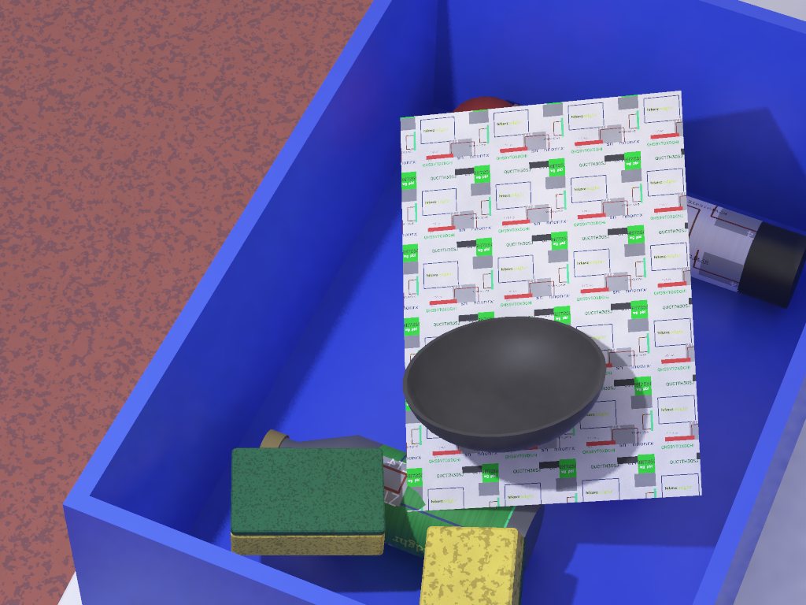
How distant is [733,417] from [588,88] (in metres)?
0.30

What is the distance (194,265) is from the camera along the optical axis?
2.66 m

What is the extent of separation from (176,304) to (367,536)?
112.5 cm

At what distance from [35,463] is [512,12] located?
0.96m

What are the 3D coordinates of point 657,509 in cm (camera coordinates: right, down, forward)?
(19.1, 15.5, 166.1)

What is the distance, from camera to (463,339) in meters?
1.59

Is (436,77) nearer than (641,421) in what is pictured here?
No

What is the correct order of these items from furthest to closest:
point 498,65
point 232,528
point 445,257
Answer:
point 498,65
point 445,257
point 232,528

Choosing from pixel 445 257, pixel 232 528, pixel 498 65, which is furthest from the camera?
pixel 498 65

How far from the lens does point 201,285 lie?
150.6 centimetres

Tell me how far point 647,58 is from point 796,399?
387 mm

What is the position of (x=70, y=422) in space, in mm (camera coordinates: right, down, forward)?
(-377, 136, 2518)

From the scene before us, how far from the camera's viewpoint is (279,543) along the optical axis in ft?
5.04

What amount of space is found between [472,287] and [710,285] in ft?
0.86

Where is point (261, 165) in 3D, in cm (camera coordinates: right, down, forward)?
(-17.5, -16.9, 275.1)

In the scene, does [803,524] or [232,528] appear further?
[803,524]

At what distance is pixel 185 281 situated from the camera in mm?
2641

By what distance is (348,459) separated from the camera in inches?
61.50

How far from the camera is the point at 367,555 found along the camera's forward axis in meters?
1.63

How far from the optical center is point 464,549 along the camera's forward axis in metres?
1.54

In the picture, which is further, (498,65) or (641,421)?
(498,65)

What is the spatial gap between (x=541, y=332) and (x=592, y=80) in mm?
292

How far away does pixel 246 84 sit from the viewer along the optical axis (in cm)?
283.2
